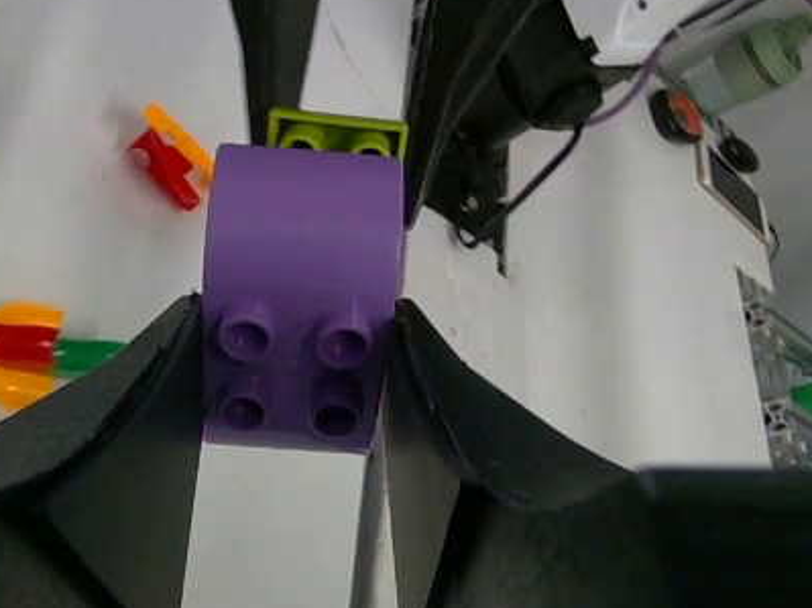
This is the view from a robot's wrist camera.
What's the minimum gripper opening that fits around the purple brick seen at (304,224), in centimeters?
It's about 3.1 centimeters across.

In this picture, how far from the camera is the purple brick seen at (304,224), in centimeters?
The depth is 12.8 centimeters.

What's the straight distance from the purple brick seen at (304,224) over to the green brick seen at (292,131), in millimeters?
The distance is about 56 millimeters.

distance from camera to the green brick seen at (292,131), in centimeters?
I'd say 18.0 centimeters.

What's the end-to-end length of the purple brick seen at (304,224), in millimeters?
It comes to about 52 millimeters.

